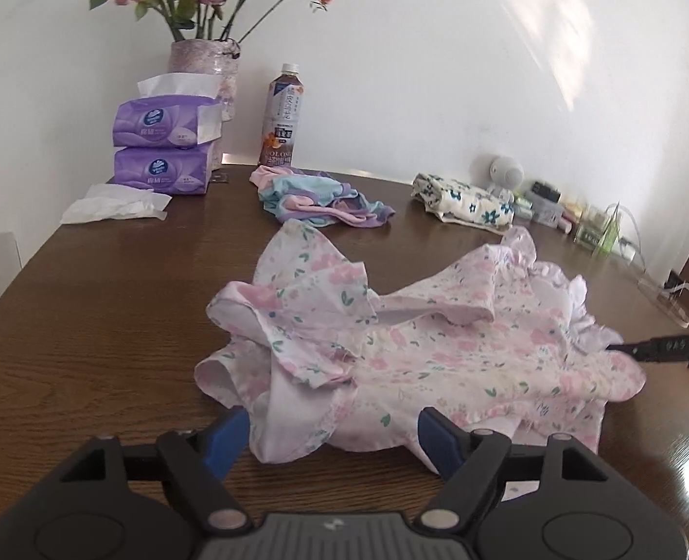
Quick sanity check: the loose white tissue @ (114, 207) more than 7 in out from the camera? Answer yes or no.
yes

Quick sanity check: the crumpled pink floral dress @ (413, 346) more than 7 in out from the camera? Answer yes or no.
yes

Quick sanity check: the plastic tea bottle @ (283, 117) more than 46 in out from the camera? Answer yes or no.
no

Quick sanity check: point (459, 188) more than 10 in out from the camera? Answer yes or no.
yes

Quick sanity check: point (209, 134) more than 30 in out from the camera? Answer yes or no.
no

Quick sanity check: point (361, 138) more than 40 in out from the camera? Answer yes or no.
no

